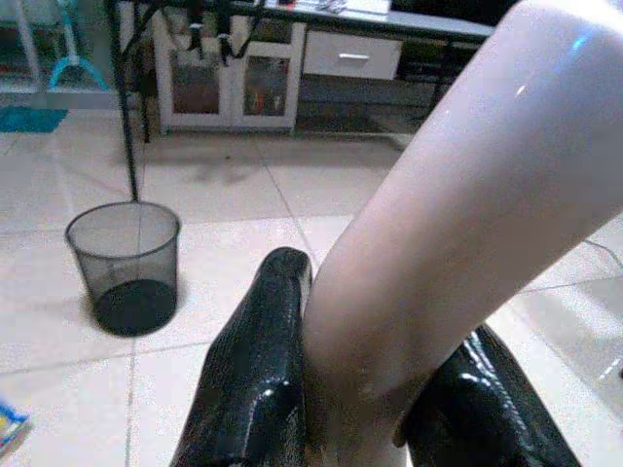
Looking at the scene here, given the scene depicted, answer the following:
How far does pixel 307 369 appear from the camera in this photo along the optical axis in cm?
6.4

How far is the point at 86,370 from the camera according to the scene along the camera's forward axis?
81.9 centimetres

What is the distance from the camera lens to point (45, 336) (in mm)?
874

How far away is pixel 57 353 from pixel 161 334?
20.6cm

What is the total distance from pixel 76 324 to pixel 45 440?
0.27 metres

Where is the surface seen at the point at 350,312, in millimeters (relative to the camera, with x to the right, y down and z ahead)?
(6, 12, 58)

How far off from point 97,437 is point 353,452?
0.82 metres

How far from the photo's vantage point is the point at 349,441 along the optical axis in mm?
68

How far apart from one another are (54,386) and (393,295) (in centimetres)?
94.0

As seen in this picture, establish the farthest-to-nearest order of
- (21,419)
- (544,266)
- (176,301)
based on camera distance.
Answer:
(176,301) → (21,419) → (544,266)

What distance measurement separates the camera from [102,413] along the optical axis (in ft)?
2.46

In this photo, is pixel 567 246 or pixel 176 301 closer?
pixel 567 246

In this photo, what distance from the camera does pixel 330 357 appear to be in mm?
61

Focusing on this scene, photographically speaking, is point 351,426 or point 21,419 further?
point 21,419

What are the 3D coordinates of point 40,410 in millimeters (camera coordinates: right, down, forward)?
(-503, 334, 742)

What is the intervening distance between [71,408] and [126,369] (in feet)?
0.37

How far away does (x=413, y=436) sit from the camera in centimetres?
6.6

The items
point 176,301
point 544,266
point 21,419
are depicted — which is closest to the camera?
point 544,266

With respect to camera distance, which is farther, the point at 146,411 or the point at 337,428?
the point at 146,411

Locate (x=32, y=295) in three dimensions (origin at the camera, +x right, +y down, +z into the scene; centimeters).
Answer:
(-67.3, 15.6, 96.2)

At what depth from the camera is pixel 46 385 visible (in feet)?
2.57

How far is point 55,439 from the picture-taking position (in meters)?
0.70

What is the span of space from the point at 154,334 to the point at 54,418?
0.24m
